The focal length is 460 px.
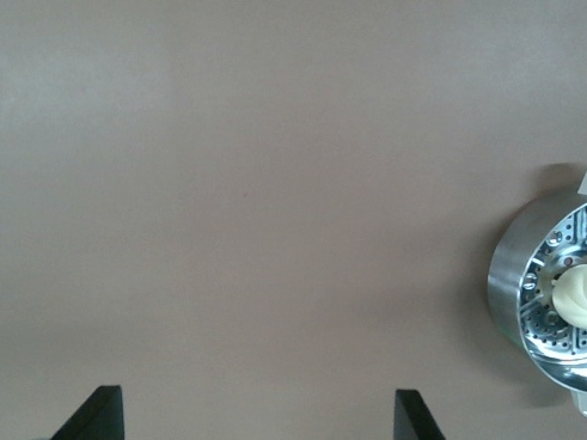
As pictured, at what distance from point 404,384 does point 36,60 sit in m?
0.586

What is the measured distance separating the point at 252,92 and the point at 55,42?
0.223 m

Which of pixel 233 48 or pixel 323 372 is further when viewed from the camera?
pixel 323 372

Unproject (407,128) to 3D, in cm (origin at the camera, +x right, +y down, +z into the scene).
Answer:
(13.2, -10.6, 53.9)

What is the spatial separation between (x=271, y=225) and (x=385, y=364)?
0.232 meters

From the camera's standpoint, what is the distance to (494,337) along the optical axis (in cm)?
58.7

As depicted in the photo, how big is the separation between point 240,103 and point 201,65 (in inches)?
2.36

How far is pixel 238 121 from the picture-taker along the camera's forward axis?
0.531 meters

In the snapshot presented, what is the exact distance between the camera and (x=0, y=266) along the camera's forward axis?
0.551 m

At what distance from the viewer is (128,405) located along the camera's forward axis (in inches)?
23.16

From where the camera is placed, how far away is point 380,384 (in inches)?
23.38

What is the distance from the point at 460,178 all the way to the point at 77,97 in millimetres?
452

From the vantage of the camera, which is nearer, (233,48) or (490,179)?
(233,48)

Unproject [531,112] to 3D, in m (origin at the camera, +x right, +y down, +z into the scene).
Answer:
(0.278, -0.125, 0.541)

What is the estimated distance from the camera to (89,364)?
0.577 metres

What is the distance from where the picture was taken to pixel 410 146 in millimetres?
542

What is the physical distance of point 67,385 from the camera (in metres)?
0.581

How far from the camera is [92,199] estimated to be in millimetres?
541

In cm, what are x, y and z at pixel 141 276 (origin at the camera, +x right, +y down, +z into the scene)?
(-18.4, 6.9, 55.9)

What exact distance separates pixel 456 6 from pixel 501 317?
1.190ft

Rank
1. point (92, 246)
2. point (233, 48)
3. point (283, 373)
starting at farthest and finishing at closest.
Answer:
point (283, 373)
point (92, 246)
point (233, 48)

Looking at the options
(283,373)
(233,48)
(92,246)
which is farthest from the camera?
(283,373)
